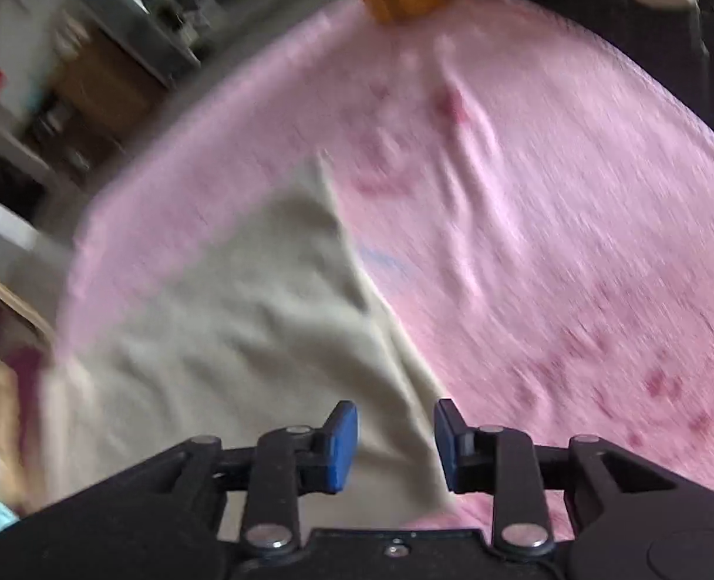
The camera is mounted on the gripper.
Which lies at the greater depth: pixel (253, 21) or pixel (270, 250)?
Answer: pixel (253, 21)
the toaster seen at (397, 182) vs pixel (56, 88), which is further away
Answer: not in the image
